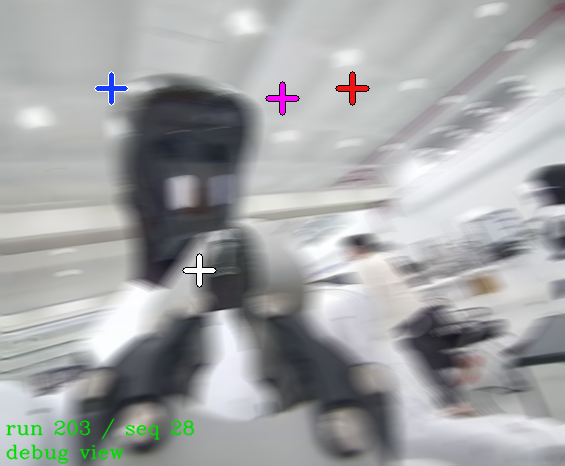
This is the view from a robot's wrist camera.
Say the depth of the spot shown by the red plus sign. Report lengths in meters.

5.40 m

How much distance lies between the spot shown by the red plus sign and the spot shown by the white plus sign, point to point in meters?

6.14 m

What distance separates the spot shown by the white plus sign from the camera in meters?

0.10 m

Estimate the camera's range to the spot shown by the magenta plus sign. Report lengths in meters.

4.92 m

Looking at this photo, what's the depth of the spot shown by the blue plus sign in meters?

3.39 m

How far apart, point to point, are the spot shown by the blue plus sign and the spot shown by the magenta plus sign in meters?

2.78 m

